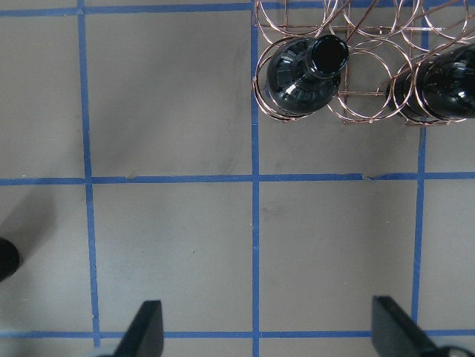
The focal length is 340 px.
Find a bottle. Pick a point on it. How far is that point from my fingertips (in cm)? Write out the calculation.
Where the fingertips would meet: pixel (265, 305), depth ≈ 16.0 cm
Bottle: pixel (319, 57), depth ≈ 23.3 cm
Forward = object depth − fingertip depth = 23.3 − 16.0 = 7.3 cm
Right of the fingertips ≈ 4.2 cm
Down from the fingertips ≈ -14.1 cm
Total distance = √(forward² + right² + down²) = √(7.3² + 4.2² + (-14.1)²) = 16.4 cm
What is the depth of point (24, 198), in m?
0.506
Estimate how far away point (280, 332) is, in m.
0.519
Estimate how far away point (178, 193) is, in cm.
50.2
